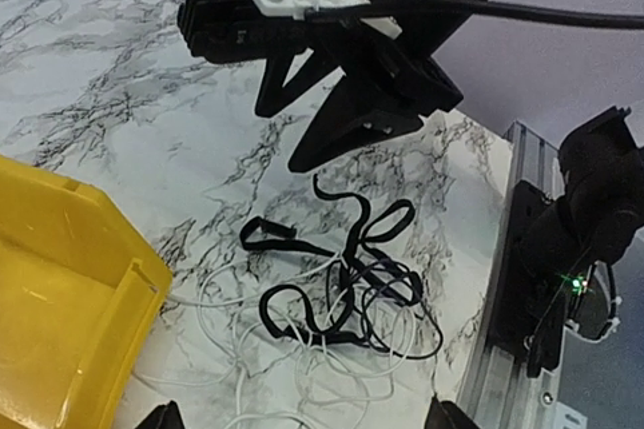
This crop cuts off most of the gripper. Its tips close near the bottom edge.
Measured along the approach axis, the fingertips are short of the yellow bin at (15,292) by twelve centimetres.
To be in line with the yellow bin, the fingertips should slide seventeen centimetres left.
